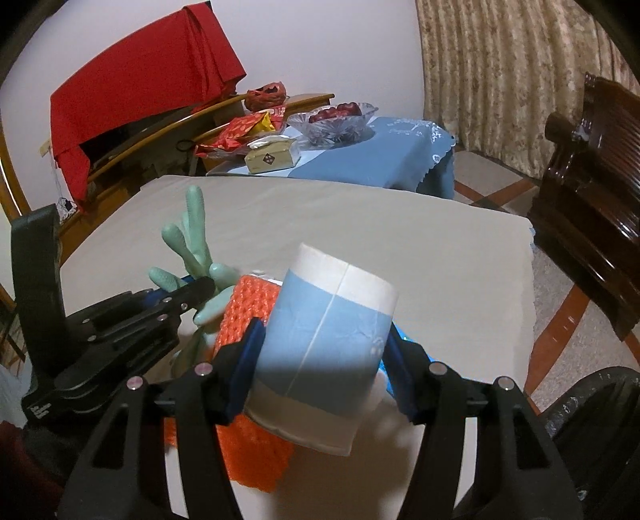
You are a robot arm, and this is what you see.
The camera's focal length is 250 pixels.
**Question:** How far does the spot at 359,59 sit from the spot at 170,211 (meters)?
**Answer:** About 1.86 meters apart.

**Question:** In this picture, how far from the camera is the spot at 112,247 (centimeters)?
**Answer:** Looks like 50 centimeters.

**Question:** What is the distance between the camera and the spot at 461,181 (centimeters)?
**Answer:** About 132 centimeters from the camera.

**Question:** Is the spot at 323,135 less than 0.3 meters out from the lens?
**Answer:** no

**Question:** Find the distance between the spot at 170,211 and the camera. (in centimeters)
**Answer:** That's 54 centimeters.

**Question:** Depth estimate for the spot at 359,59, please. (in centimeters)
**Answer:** It's roughly 143 centimeters from the lens.

